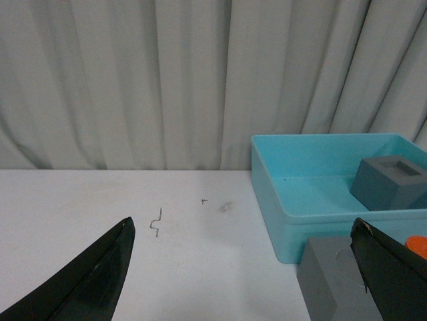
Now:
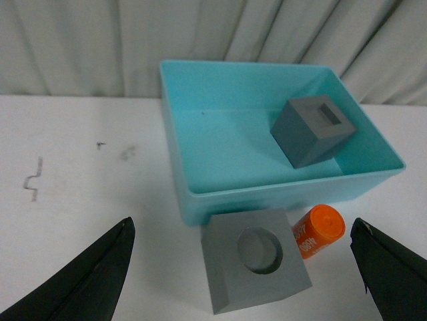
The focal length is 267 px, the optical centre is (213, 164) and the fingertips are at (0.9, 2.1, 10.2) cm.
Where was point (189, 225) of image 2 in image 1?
[284, 262]
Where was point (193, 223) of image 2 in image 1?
[288, 259]
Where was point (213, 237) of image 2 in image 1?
[311, 254]
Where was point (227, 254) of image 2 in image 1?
[327, 266]
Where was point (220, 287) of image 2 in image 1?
[324, 300]
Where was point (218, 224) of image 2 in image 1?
[315, 243]
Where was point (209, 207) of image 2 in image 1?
[303, 234]
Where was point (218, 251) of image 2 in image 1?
[319, 263]
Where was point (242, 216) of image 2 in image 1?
[337, 239]
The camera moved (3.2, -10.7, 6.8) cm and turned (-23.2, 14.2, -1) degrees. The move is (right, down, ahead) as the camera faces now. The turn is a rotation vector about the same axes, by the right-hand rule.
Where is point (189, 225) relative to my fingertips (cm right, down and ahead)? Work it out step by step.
Same point in image 1: (284, 262)
Lens distortion: small
Without the rotation = (284, 262) rotated by (23.2, -14.2, 1) degrees = (213, 149)
Shift in y = 149 - 225 = -76 px
Pixels from centre = 149 - 164 = -15 px
Depth = (focal length * move down - pixels from centre * move ahead) / shift = (267 * (-10.7) - (-15) * 6.8) / (-76) = (-2856.9 - (-102)) / (-76) = -2754.9 / (-76) = 36.2 cm
Right of the camera = (x - centre x) * depth / focal length = (189 - 213) * 36.2 / 267 = -3.3 cm
Down from the camera = (y - centre y) * depth / focal length = (225 - 164) * 36.2 / 267 = 8.3 cm
From the fingertips = (right, down, depth) - fingertips = (-3.3, 8.3, 36.2) - (0.9, 2.1, 10.2) = (-4.2, 6.2, 26.0) cm
If I closed now, would that point be between the fingertips? no
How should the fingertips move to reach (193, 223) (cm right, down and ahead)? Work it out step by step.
Same point in image 1: (288, 259)
Lens distortion: small
Without the rotation = (288, 259) rotated by (23.2, -14.2, 1) degrees = (216, 146)
Shift in y = 146 - 223 = -77 px
Pixels from centre = 146 - 164 = -18 px
Depth = (focal length * move down - pixels from centre * move ahead) / shift = (267 * (-10.7) - (-18) * 6.8) / (-77) = (-2856.9 - (-122.4)) / (-77) = -2734.5 / (-77) = 35.5 cm
Right of the camera = (x - centre x) * depth / focal length = (193 - 213) * 35.5 / 267 = -2.7 cm
Down from the camera = (y - centre y) * depth / focal length = (223 - 164) * 35.5 / 267 = 7.8 cm
From the fingertips = (right, down, depth) - fingertips = (-2.7, 7.8, 35.5) - (0.9, 2.1, 10.2) = (-3.6, 5.7, 25.3) cm
If I closed now, would that point be between the fingertips? no
